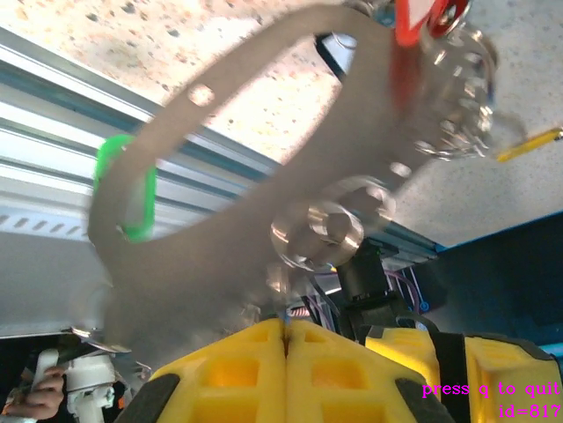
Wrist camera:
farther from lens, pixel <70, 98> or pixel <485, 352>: pixel <70, 98>
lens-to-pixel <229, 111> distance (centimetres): 17
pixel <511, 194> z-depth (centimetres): 41
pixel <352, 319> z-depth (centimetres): 42
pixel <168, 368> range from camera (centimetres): 7
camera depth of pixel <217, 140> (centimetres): 19
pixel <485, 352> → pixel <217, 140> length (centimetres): 16
